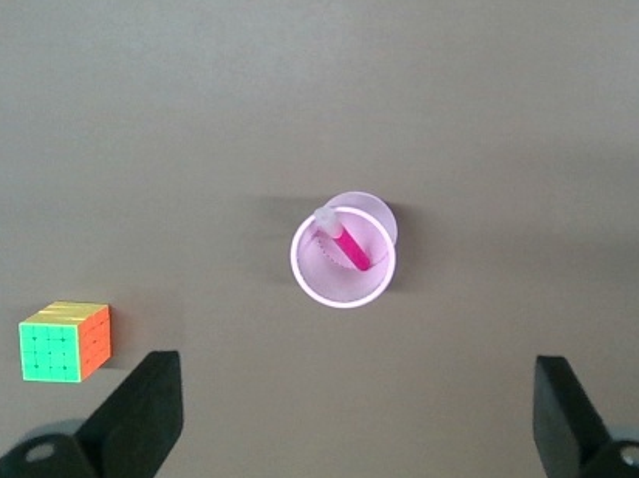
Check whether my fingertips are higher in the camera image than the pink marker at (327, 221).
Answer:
No.
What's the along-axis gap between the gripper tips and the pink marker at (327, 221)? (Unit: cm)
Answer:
38.3 cm.
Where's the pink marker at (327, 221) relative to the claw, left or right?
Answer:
Left.
